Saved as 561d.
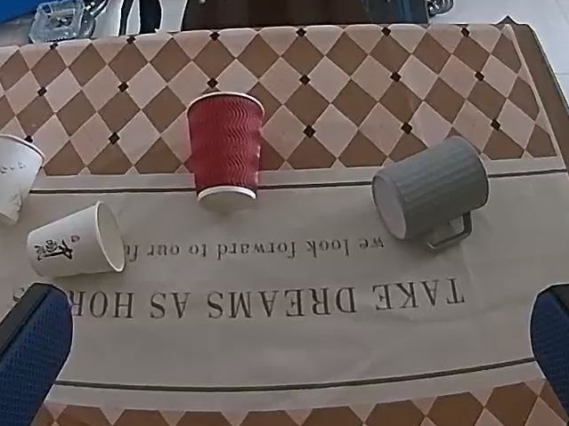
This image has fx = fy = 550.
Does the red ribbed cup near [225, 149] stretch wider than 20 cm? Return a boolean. False
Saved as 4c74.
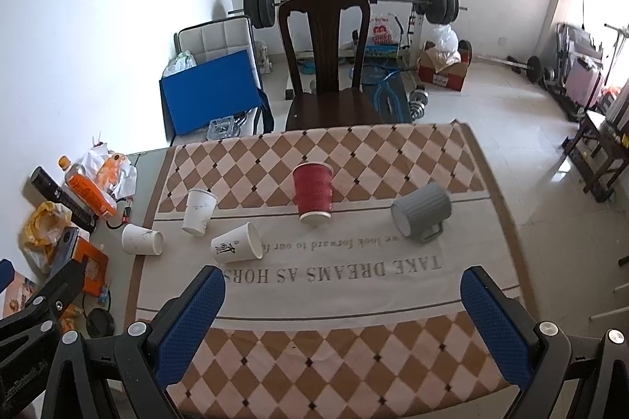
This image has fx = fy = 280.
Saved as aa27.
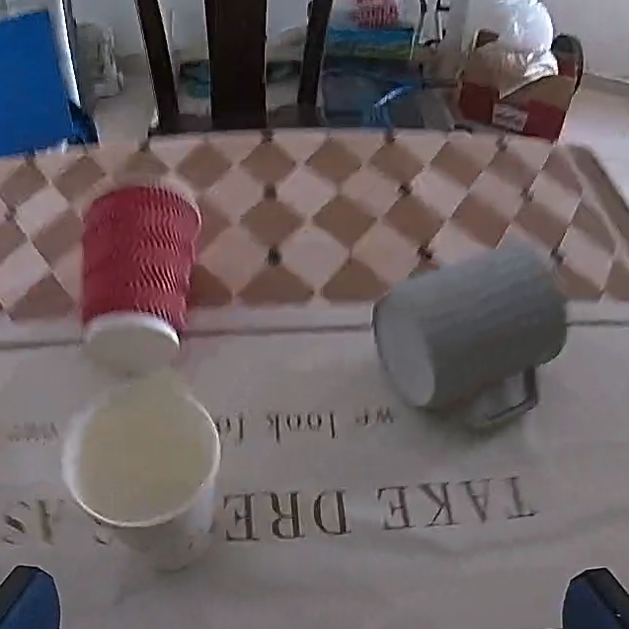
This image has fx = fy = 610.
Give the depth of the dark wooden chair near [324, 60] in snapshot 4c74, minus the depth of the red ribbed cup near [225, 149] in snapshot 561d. 70.5 cm
